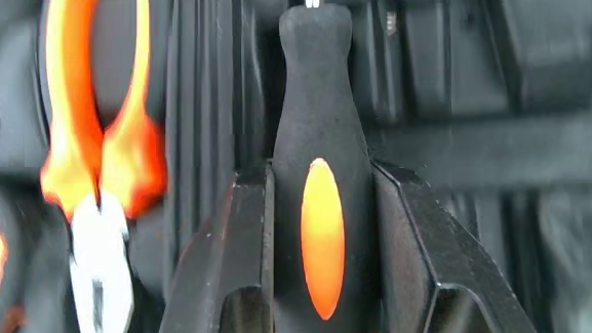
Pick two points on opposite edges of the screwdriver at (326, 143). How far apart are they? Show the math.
Physical size: about 1.9 cm
Edges: (275, 145), (365, 142)
Size in pixels = sqrt((365 - 275)^2 + (145 - 142)^2) = 90 px
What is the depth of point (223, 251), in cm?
6.1
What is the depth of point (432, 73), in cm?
10.0
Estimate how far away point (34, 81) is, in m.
0.14
